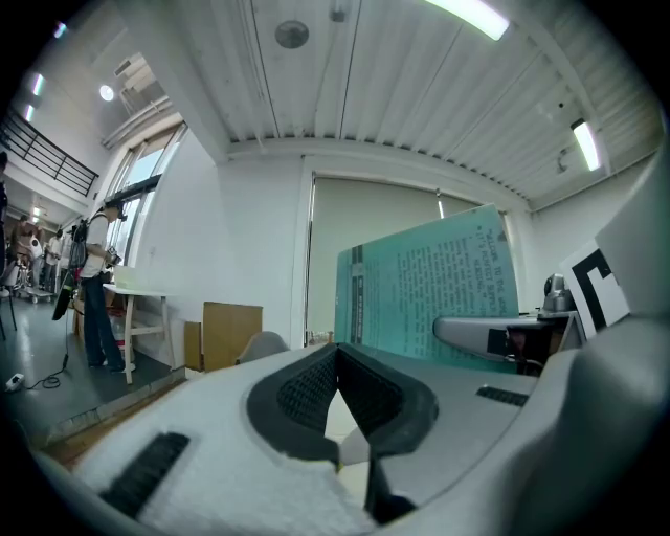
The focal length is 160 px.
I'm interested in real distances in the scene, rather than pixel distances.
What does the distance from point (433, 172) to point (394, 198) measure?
71.8cm

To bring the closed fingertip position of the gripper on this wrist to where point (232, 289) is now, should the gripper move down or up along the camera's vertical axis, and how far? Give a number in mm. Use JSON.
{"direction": "down", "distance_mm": 142}

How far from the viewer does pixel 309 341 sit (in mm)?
1556

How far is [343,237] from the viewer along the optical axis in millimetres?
1700

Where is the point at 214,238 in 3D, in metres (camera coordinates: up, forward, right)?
(0.319, 1.386, -1.264)

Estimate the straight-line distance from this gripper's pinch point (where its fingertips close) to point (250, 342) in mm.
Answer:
1395

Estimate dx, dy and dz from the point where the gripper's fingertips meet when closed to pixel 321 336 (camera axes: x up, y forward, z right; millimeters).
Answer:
(-651, 1448, -154)

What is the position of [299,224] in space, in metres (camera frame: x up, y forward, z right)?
(0.432, 1.481, -0.350)

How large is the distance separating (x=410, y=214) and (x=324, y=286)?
1.39 metres

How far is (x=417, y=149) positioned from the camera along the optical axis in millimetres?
1608

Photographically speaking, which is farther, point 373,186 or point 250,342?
point 373,186

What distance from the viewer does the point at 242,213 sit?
145.4 centimetres

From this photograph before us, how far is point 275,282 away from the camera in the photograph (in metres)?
1.39

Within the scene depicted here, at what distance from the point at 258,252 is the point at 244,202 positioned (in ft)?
1.98

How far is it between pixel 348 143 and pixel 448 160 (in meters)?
1.46

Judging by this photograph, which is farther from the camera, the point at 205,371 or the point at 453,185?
the point at 453,185

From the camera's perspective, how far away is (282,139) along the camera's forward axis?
1517 millimetres

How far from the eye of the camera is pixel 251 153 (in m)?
1.50

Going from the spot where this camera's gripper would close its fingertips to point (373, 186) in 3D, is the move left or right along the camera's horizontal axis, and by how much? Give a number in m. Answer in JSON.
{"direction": "right", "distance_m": 0.460}

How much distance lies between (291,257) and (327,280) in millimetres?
436

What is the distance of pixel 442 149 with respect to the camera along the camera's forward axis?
5.064 ft

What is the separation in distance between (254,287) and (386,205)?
1.72m

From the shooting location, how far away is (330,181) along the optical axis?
5.871 feet

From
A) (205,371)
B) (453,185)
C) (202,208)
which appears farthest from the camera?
(453,185)

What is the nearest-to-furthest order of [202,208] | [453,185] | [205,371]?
[205,371] < [202,208] < [453,185]

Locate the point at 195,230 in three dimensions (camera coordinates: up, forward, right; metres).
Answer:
(0.420, 1.374, -1.549)

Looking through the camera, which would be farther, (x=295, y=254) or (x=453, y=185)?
(x=453, y=185)
